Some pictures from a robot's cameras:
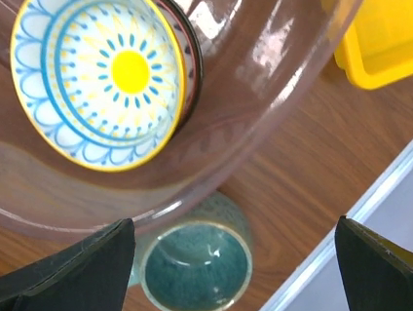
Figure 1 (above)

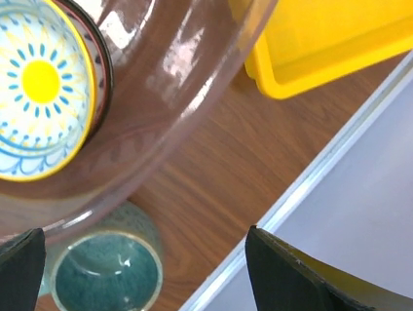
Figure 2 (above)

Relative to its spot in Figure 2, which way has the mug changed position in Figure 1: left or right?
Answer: right
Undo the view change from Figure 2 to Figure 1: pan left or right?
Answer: right
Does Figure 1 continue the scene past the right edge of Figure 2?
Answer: no
